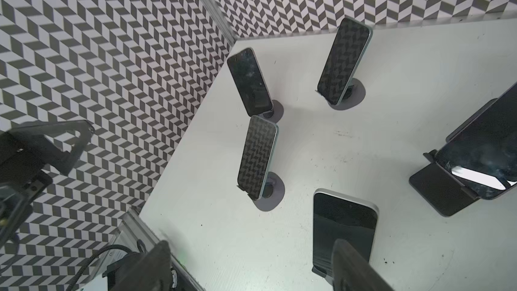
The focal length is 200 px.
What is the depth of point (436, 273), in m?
0.286
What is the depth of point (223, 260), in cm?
45.4
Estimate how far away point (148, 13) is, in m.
0.621
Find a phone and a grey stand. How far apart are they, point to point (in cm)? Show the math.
Phone: pixel (354, 34), depth ≈ 36.0 cm
Grey stand: pixel (273, 193), depth ≈ 45.8 cm
Gap across the image ≈ 31.6 cm
Depth gap = 45.8 - 36.0 = 9.8 cm
Straight-line distance = sqrt(gap across the image^2 + depth gap^2) = sqrt(31.6^2 + 9.8^2) = 33.1 cm
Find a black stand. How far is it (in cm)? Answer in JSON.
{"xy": [443, 191], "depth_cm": 31.4}
